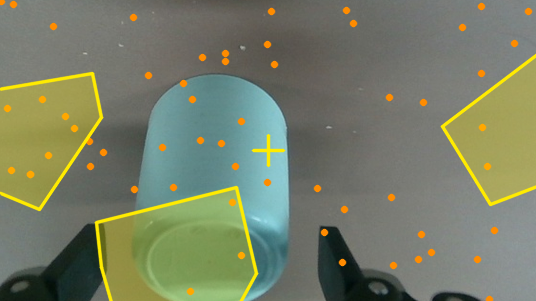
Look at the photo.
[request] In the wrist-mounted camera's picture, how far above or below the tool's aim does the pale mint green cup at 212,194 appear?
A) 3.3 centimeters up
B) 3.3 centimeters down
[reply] A)
